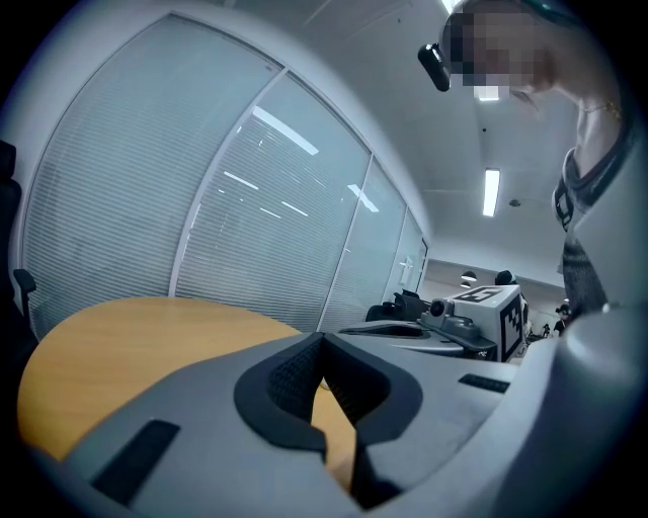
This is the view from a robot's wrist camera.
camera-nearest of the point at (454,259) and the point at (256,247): point at (256,247)
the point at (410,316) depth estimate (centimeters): 63.0
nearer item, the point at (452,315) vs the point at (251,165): point at (452,315)
